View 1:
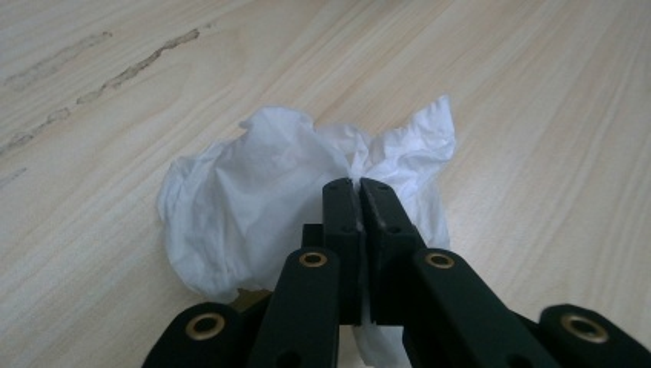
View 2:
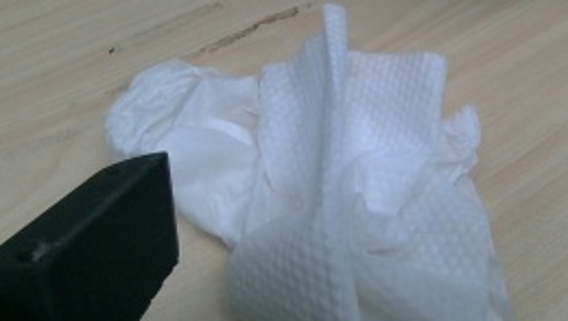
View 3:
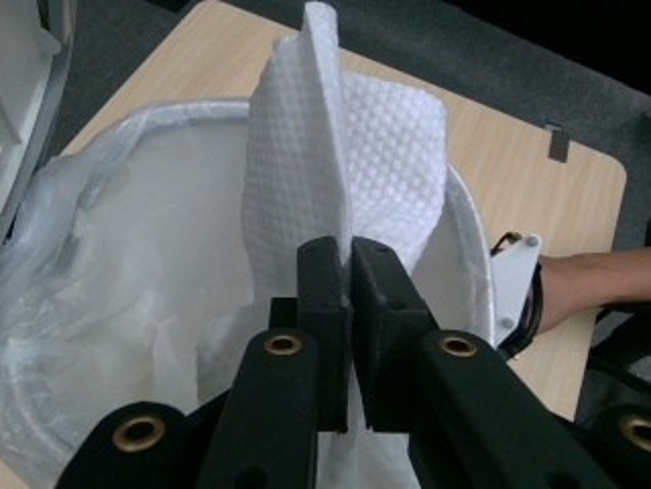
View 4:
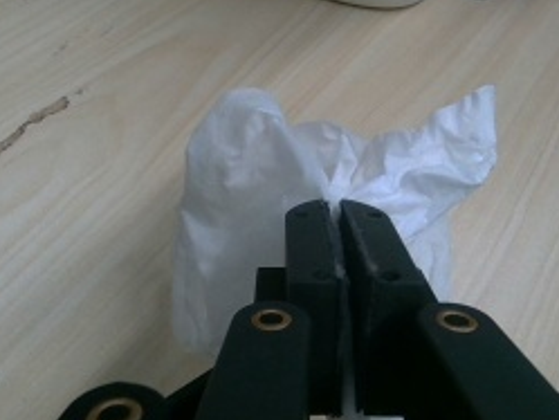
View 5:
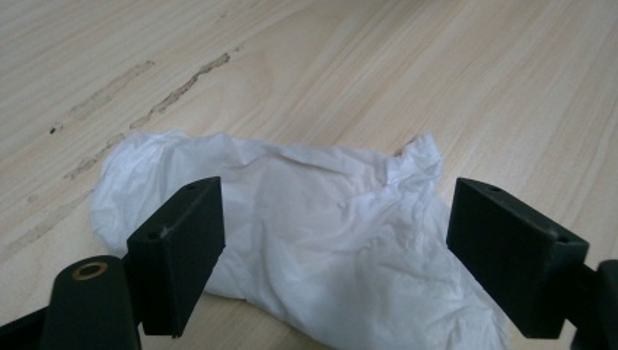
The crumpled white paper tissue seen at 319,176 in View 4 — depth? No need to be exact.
123 mm.
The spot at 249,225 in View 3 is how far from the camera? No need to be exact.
161 mm.
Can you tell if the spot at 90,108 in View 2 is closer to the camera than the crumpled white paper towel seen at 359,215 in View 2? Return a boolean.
False
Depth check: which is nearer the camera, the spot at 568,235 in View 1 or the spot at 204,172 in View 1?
The spot at 204,172 in View 1.
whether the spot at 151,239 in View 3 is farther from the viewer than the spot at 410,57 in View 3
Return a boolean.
False
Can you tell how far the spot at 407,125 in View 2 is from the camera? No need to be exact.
170 mm.
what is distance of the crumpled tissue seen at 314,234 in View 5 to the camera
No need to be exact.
132 mm.
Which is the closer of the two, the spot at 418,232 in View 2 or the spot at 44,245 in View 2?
The spot at 44,245 in View 2.
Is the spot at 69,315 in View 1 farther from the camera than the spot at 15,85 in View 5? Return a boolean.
False
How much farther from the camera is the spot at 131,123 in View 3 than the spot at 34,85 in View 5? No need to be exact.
72 mm.
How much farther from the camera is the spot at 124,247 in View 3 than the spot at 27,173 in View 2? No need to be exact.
44 mm.
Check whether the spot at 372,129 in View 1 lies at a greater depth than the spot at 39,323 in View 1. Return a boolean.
True
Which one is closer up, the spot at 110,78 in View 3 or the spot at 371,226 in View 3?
The spot at 371,226 in View 3.
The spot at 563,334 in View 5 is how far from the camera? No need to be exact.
112 mm.
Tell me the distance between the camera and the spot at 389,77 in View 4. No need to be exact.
243 mm.
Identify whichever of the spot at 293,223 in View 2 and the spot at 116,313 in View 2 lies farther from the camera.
The spot at 293,223 in View 2.
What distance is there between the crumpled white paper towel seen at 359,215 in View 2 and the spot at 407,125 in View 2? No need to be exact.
46 mm.
